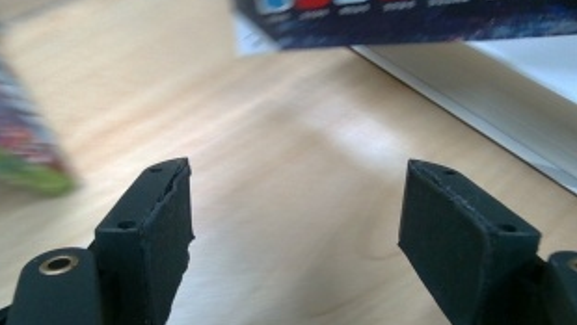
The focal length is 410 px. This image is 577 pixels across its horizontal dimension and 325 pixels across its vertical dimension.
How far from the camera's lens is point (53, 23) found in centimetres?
23.0

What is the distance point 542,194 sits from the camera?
0.156 meters

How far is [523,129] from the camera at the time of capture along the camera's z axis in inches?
6.48

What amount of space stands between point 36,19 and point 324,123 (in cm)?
18.9

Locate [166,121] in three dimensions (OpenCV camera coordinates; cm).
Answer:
(-5.6, -1.9, 18.1)

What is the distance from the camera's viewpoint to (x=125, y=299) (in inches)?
2.70

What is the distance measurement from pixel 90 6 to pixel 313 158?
178 millimetres

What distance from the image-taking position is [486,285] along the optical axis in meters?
0.071

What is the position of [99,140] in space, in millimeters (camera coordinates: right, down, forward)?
(-84, -10, 174)

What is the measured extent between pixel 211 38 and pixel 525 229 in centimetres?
18.6

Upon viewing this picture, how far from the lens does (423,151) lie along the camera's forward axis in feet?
0.554

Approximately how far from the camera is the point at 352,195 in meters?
0.156

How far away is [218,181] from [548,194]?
0.408 ft

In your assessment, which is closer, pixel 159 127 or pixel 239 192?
pixel 239 192

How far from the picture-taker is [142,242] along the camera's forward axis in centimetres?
6.7

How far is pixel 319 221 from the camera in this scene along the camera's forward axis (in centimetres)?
14.9

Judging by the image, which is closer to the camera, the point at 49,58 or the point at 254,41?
the point at 254,41

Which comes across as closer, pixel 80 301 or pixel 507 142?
pixel 80 301

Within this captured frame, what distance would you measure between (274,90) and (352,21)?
0.201 feet

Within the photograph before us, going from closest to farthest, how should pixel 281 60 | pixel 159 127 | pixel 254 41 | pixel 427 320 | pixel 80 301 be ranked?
pixel 80 301, pixel 427 320, pixel 254 41, pixel 159 127, pixel 281 60

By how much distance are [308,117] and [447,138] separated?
0.059 meters

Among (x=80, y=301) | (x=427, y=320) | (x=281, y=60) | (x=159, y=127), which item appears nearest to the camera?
(x=80, y=301)

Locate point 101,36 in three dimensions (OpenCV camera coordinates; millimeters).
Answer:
(-106, -71, 221)
